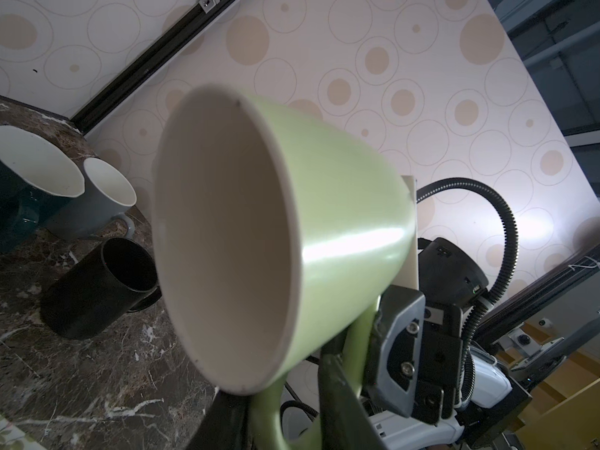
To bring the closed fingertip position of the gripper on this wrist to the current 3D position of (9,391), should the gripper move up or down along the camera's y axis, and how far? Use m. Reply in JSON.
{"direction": "down", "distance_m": 0.090}

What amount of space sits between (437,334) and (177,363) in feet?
1.304

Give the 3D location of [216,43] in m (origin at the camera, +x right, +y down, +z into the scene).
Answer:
(-0.206, -0.413, 0.597)

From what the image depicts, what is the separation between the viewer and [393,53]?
2.047 ft

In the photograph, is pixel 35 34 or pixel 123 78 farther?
pixel 123 78

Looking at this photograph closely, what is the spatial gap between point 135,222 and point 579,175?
3.536 feet

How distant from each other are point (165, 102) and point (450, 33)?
0.709 m

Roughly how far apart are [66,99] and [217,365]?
0.726 meters

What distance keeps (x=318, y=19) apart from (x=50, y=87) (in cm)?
59.9

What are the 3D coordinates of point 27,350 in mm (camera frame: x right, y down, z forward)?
(-276, 119, 236)

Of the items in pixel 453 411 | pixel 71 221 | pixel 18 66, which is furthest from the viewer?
pixel 18 66

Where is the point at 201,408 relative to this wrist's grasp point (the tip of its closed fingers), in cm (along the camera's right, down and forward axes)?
(-15.2, 22.3, 29.6)

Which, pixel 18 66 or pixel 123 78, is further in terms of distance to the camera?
pixel 123 78

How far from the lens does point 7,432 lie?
0.185 meters

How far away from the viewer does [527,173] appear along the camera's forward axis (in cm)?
67.6

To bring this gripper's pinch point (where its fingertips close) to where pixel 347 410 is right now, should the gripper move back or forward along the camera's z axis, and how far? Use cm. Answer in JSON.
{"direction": "back", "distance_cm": 2.7}

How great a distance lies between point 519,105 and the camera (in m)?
0.654

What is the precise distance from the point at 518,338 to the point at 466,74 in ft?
2.124

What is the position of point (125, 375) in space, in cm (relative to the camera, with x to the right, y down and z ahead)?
(-22.7, 18.3, 31.1)

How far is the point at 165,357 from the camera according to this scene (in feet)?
1.264

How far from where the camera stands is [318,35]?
610 millimetres

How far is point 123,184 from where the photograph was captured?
0.377 meters

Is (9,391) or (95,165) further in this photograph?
(95,165)

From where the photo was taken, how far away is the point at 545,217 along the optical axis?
2.275 feet

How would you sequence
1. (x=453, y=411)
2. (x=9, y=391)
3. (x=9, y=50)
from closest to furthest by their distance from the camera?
(x=453, y=411) < (x=9, y=391) < (x=9, y=50)

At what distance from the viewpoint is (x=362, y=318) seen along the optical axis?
0.375 ft

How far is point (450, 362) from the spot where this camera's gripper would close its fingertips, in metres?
0.123
